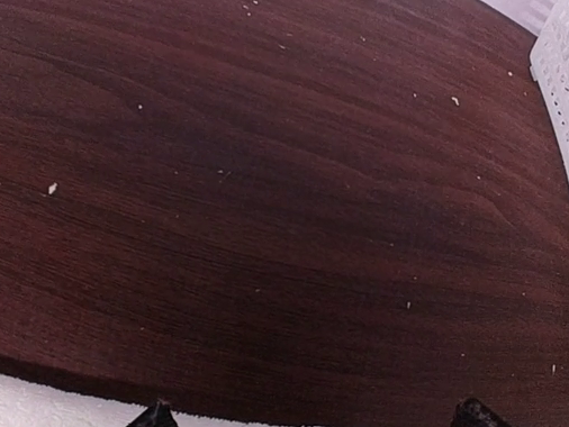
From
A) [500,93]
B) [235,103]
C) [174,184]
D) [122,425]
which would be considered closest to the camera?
[122,425]

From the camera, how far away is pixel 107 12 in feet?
0.58

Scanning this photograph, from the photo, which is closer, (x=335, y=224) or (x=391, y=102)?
(x=335, y=224)

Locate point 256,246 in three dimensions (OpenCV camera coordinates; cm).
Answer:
(-1.1, 1.3, 15.1)

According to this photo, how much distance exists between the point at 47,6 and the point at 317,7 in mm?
165

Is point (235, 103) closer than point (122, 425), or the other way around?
point (122, 425)

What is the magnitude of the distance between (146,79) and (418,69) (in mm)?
160

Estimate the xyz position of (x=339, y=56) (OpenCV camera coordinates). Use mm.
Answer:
(30, -89, 202)

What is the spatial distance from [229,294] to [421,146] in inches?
4.95

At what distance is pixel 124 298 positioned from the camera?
5.18 inches

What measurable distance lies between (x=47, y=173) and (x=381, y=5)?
0.762 feet

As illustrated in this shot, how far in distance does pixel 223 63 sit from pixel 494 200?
0.17 meters

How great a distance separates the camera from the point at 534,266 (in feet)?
0.61

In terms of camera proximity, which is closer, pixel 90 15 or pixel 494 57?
pixel 90 15

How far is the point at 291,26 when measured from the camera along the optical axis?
0.20m

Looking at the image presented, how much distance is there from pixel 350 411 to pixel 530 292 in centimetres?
12.3

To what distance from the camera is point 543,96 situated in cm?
24.1

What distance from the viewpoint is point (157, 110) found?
163mm

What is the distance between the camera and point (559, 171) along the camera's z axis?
0.732 ft

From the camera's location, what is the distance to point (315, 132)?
179 millimetres

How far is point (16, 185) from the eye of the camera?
0.441 ft

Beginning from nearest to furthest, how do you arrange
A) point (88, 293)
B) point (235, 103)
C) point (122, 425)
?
point (122, 425) < point (88, 293) < point (235, 103)

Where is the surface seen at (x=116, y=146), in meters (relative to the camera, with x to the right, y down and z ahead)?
(-0.072, -0.029, 0.152)
